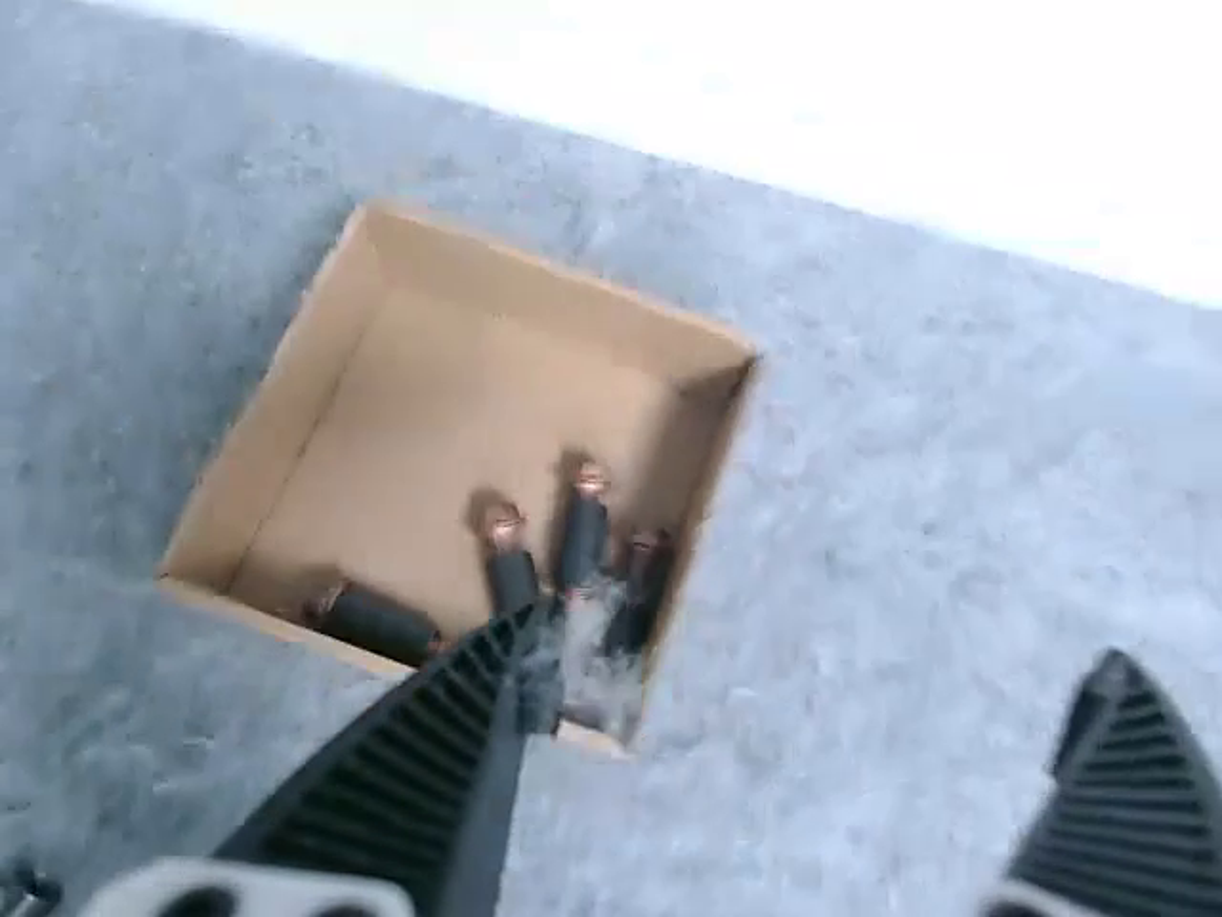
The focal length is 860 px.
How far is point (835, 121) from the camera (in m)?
0.367
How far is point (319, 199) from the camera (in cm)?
36.5
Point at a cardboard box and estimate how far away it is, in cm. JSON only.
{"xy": [447, 362], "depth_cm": 34.5}
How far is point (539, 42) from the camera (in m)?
0.366
